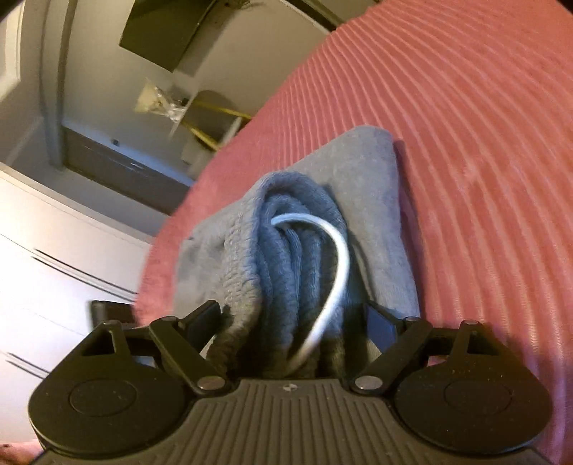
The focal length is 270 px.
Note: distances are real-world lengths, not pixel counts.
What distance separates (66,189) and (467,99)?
4.14 metres

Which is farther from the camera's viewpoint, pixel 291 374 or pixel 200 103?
pixel 200 103

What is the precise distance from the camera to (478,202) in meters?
0.11

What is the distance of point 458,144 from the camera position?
0.12 m

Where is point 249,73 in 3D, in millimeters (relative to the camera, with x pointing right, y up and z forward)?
(-306, 1212, 1589)

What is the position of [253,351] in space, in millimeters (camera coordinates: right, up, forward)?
(-18, -47, 113)

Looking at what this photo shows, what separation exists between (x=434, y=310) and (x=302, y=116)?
1.004 ft

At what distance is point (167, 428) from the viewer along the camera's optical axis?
0.04 meters

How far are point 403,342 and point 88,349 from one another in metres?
0.10

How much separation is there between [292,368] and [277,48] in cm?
183.9

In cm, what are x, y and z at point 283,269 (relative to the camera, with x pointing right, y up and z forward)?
(-0.4, -1.0, 12.3)

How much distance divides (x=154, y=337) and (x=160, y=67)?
224.4cm

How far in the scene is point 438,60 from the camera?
0.506 feet

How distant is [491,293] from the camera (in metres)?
0.09

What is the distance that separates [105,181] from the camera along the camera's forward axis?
2.98 metres

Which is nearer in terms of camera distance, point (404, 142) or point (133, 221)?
point (404, 142)

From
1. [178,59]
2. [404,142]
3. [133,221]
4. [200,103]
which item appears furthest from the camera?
[133,221]

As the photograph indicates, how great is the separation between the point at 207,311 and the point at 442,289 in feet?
0.36

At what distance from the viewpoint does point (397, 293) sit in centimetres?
12.0

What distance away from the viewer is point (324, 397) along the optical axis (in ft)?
0.18

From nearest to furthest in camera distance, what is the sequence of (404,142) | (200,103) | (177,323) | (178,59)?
(177,323), (404,142), (178,59), (200,103)

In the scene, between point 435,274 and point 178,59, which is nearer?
point 435,274

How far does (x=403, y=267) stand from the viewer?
0.13m
